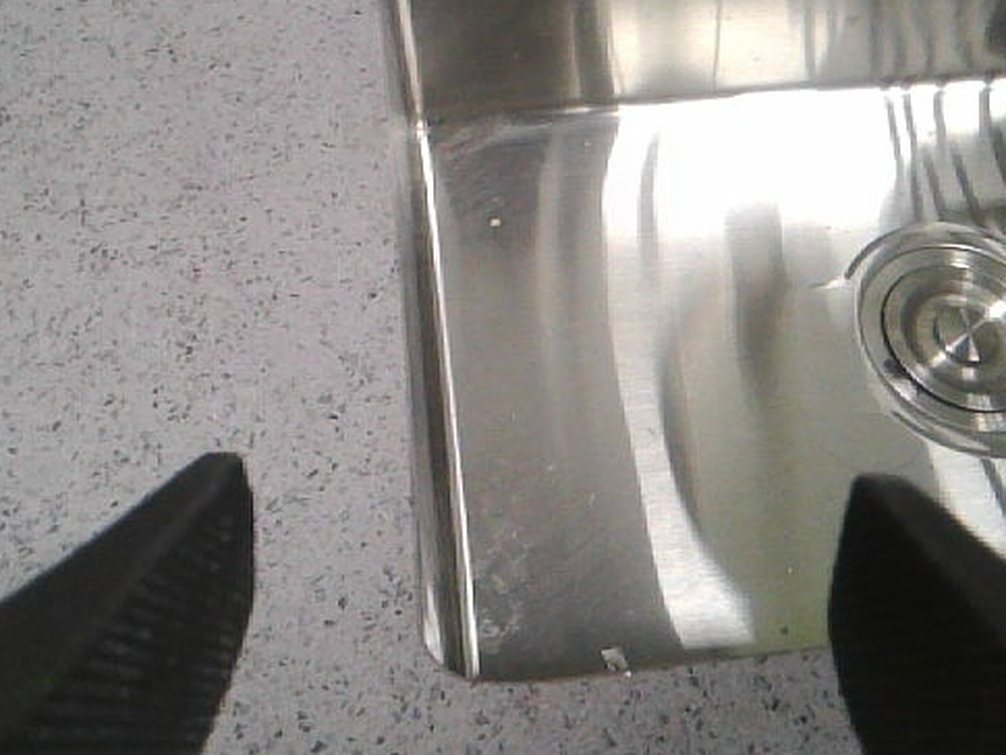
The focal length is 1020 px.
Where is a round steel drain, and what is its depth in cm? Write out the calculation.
Position in the image: (975, 339)
Edges: (946, 223), (995, 456)
Size in pixels = √((995 − 946)² + (456 − 223)²) = 238 px
True size ≈ 12.9 cm
Depth = focal length × true size / size in pixels = 1020 × 12.9 / 238 = 55.3 cm
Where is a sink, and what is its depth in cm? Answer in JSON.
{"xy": [644, 459], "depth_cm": 47.8}
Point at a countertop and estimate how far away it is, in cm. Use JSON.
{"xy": [127, 169], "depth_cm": 32.2}
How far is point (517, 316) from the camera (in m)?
0.509
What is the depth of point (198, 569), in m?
0.096
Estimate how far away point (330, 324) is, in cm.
29.7
